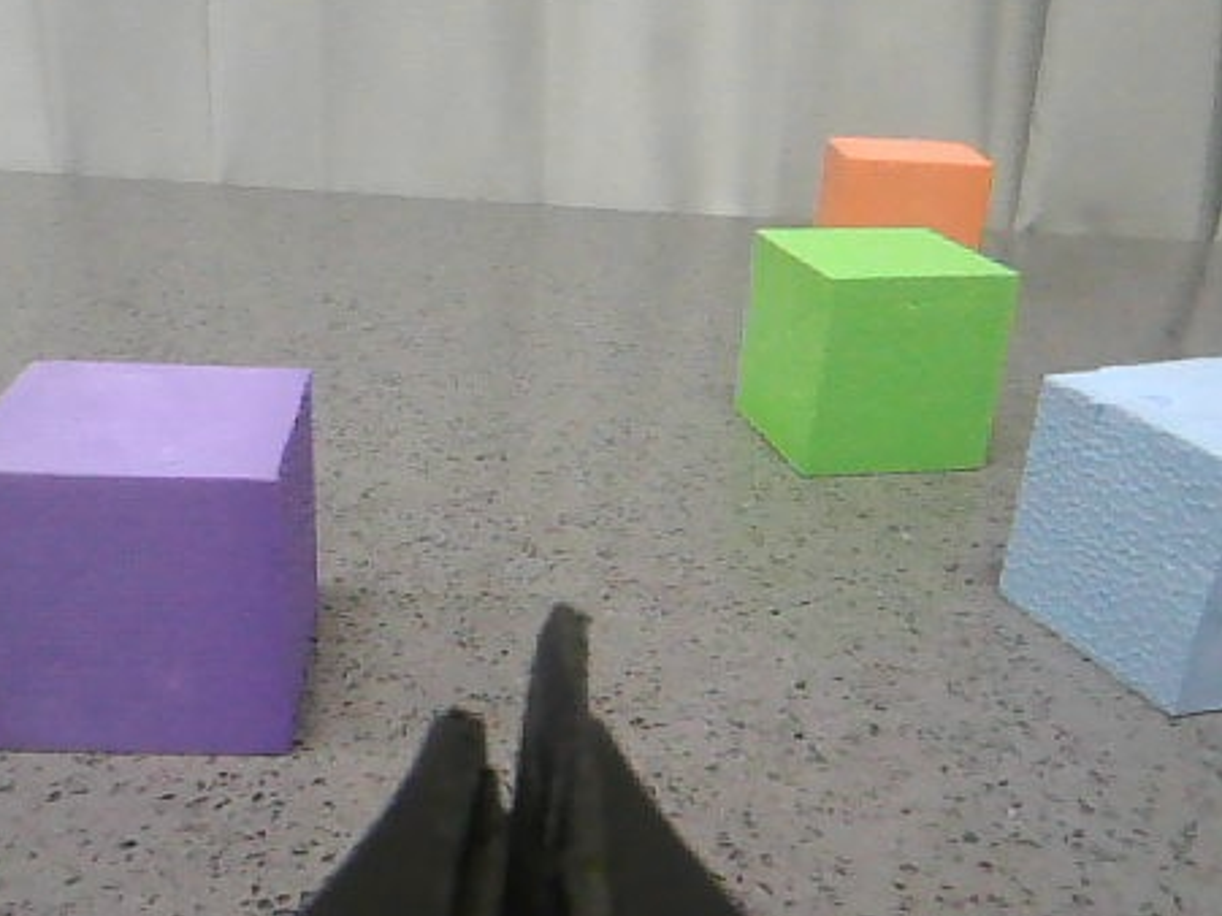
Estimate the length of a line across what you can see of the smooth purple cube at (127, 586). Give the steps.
True span ≈ 8.2 cm
Edges: (127, 364), (127, 752)
Span in the image = 752 - 364 = 388 px
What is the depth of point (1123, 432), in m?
0.29
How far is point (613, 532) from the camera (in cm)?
36.1
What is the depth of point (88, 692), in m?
0.25
